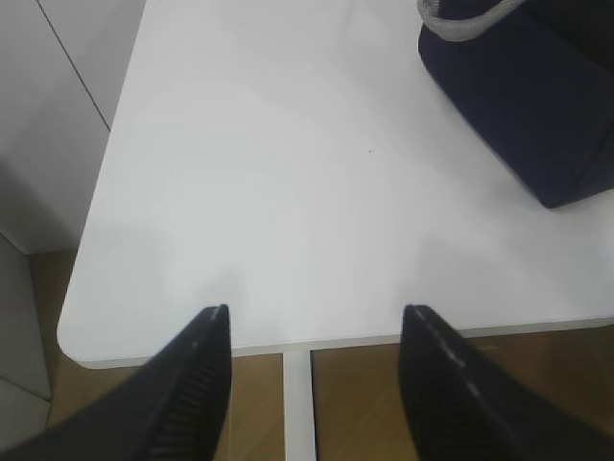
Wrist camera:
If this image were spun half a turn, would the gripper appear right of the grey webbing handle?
yes
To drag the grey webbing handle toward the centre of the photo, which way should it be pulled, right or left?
left
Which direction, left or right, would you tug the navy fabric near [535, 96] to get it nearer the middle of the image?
left
